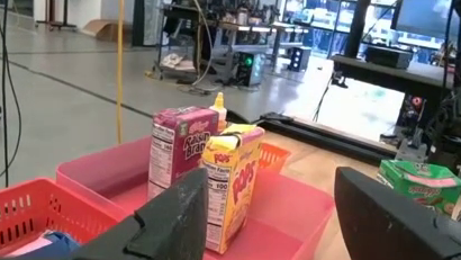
With respect to the gripper tips, the lateral displacement of the pink tray at pixel (305, 220) is 0.07 meters right.
The pink tray at pixel (305, 220) has a depth from the camera of 0.43 meters.
